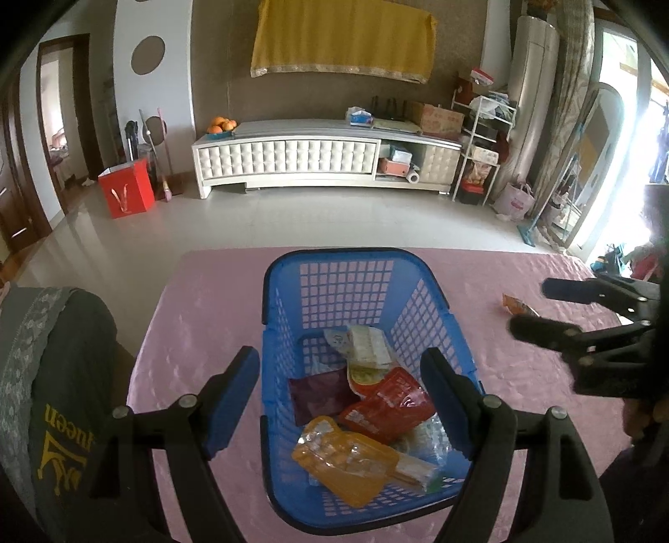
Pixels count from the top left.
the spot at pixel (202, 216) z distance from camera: 1.31 m
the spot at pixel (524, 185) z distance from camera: 1.44 m
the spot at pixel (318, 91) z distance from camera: 1.34 m
